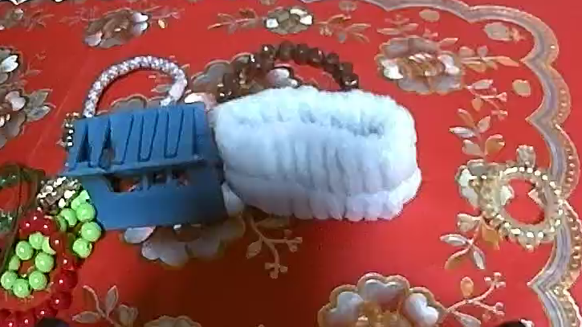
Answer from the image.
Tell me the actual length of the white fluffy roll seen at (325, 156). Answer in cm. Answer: 7.8 cm.
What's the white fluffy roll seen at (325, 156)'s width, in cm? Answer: 5.4 cm.
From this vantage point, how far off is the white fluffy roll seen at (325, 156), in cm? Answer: 18.5 cm.
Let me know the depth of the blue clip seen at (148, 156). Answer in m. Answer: 0.186 m.
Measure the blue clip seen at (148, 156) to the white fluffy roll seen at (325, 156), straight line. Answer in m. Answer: 0.068 m.
